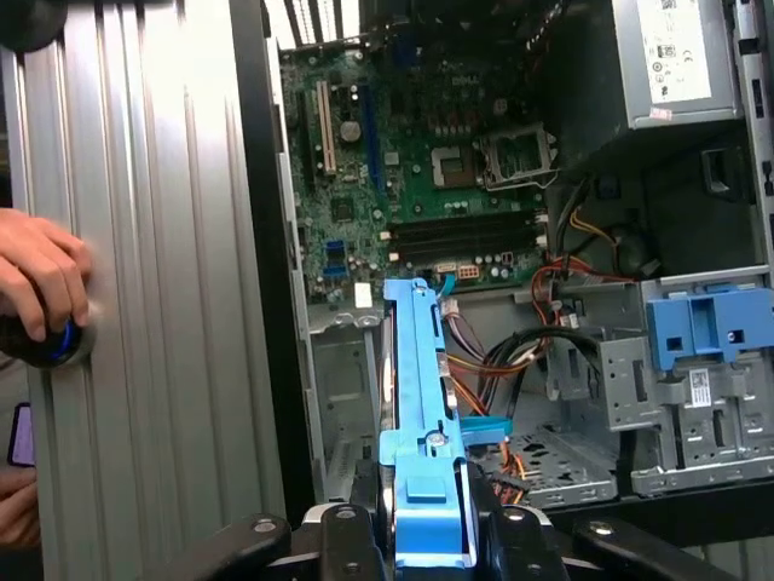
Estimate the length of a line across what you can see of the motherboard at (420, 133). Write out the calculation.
Physical size ≈ 23.0 cm
Endpoints: (413, 44), (434, 283)
Apparent size = √((434 − 413)² + (283 − 44)²) = 240 px
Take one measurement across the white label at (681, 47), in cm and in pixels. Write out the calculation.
Physical size ≈ 4.3 cm
Endpoints: (644, 53), (704, 44)
Apparent size = √((704 − 644)² + (53 − 44)²) = 61 px
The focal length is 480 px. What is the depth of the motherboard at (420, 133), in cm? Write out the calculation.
Distance from the camera = focal length × physical size / apparent size = 480 × 23.0 / 240 = 46.0 cm
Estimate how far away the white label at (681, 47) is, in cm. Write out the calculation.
Distance from the camera = focal length × physical size / apparent size = 480 × 4.3 / 61 = 33.8 cm
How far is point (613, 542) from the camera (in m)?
0.100
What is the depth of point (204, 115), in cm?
47.4
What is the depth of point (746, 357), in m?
0.322
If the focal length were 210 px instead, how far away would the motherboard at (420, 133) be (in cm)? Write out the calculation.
Distance from the camera = focal length × physical size / apparent size = 210 × 23.0 / 240 = 20.1 cm
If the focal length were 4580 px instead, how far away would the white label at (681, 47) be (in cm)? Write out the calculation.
Distance from the camera = focal length × physical size / apparent size = 4580 × 4.3 / 61 = 322.9 cm
